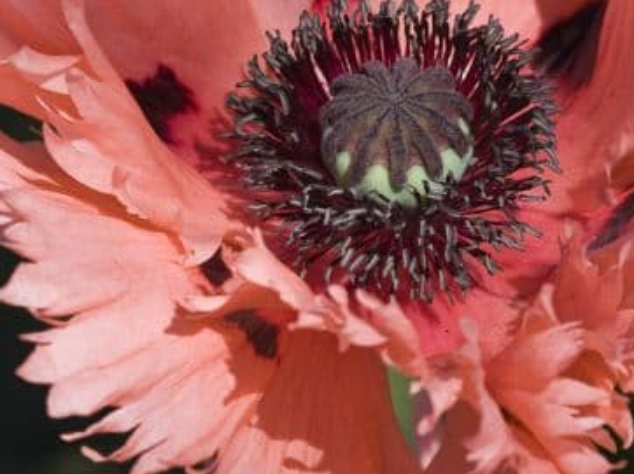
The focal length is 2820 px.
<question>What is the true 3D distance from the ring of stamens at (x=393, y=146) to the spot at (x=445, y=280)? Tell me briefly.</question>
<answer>Straight line: 0.8 inches.</answer>
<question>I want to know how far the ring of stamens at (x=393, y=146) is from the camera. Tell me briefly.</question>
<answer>The ring of stamens at (x=393, y=146) sits about 16.5 inches away.</answer>
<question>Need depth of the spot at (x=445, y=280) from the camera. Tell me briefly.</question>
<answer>The depth is 16.5 inches.</answer>
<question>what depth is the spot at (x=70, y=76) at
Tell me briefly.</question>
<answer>Roughly 14.8 inches from the viewpoint.</answer>
